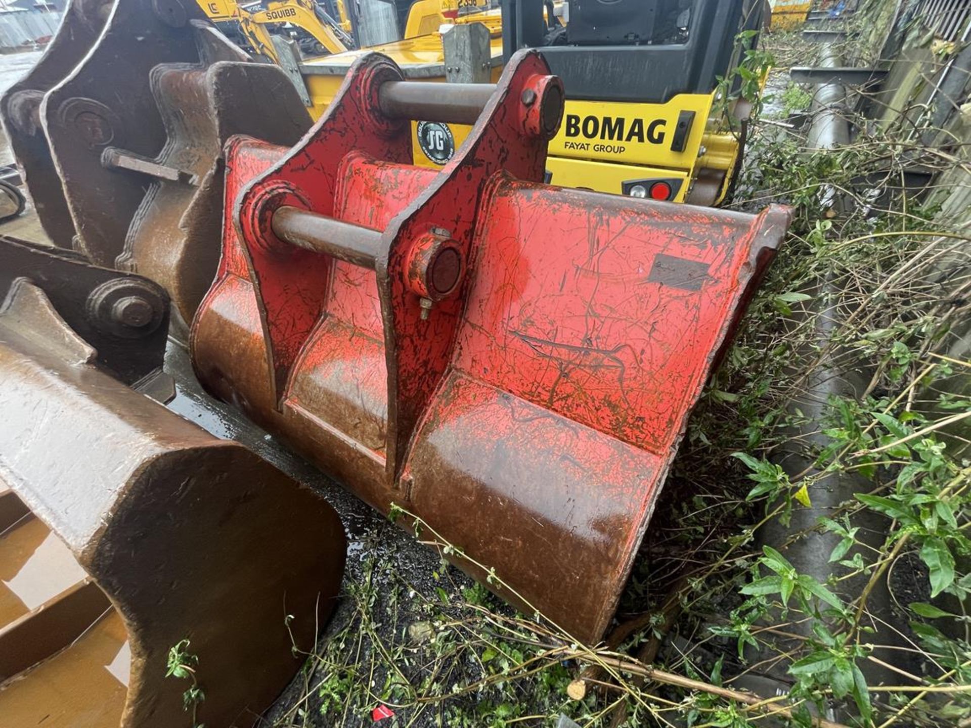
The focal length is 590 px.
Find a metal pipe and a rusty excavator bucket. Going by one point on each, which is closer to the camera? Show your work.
Metal pipe: at (812, 421), depth ≈ 181.6 cm
Rusty excavator bucket: at (472, 328), depth ≈ 161.5 cm
Comparison: 161.5 < 181.6
Closer: rusty excavator bucket
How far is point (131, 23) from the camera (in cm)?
228.9
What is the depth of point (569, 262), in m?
1.45
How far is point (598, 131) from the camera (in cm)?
270.4
